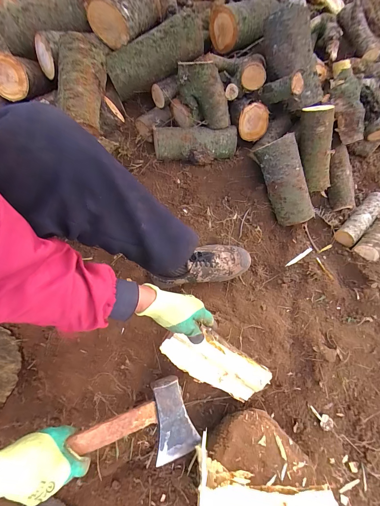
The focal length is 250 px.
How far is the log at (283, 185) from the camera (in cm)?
76.3
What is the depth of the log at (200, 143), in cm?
79.8
